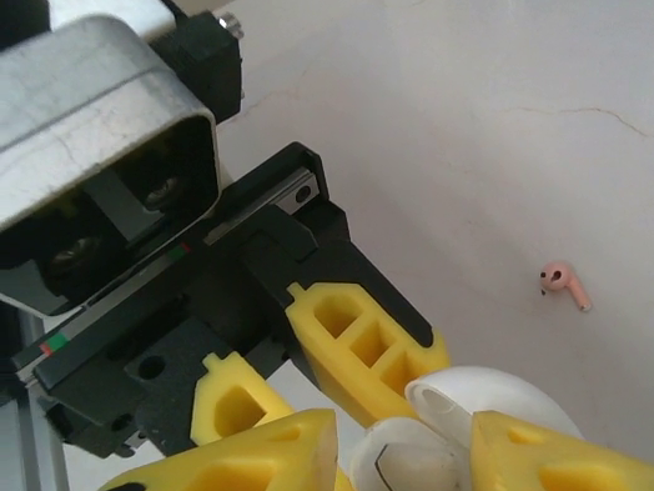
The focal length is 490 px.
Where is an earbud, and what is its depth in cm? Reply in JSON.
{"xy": [558, 276], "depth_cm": 26.4}
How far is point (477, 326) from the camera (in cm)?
27.4
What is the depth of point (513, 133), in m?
0.348
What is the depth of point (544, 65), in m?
0.380
